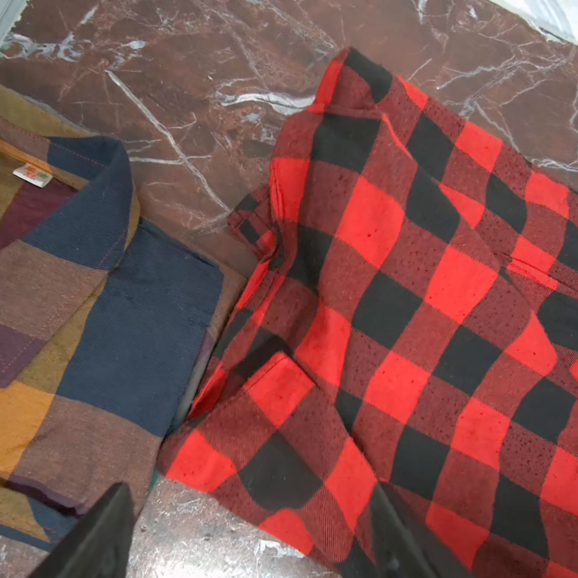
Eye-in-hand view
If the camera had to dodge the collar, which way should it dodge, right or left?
right

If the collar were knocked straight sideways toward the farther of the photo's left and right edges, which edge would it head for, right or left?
right

